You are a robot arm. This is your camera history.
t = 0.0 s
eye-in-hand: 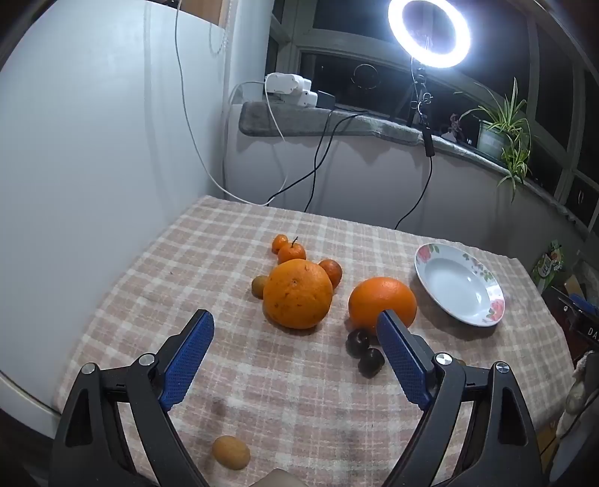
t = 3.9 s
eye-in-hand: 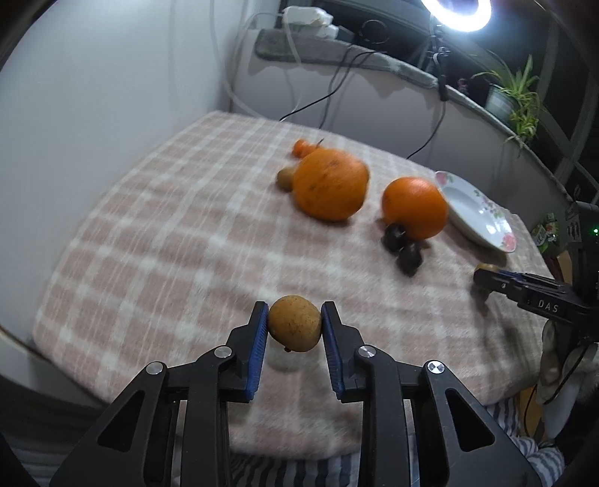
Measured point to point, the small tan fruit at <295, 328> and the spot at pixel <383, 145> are 56.9 centimeters apart.
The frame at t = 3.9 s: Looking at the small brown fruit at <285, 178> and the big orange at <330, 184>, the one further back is the small brown fruit.
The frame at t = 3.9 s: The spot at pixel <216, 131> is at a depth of 33.3 centimeters.
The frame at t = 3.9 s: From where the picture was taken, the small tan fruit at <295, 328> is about 10.4 centimeters away.
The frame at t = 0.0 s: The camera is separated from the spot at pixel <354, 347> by 20.6 centimeters.
